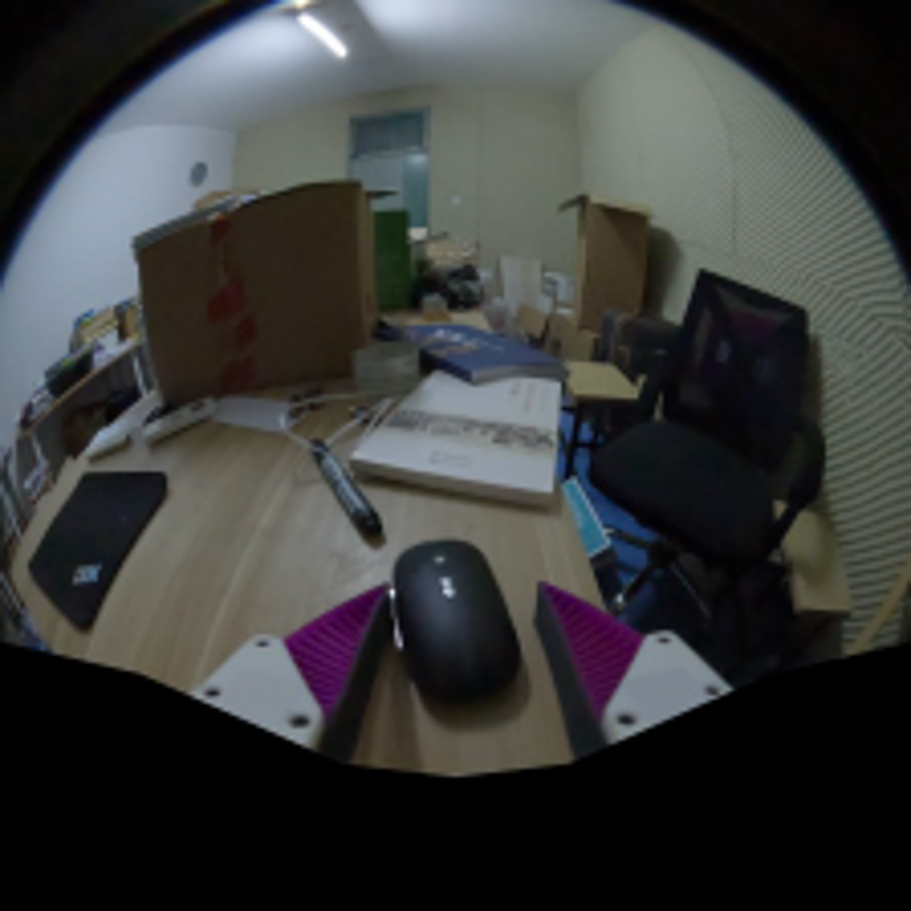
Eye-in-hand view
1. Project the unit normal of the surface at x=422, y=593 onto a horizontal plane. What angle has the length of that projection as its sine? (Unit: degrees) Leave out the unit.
24
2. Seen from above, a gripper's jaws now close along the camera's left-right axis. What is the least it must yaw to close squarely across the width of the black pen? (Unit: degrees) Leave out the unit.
36
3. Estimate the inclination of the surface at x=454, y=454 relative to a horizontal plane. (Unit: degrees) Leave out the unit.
2
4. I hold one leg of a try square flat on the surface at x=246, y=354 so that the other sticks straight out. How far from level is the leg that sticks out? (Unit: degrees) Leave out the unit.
0
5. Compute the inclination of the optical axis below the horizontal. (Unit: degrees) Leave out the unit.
34
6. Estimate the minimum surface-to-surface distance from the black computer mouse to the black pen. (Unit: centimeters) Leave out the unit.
5.6
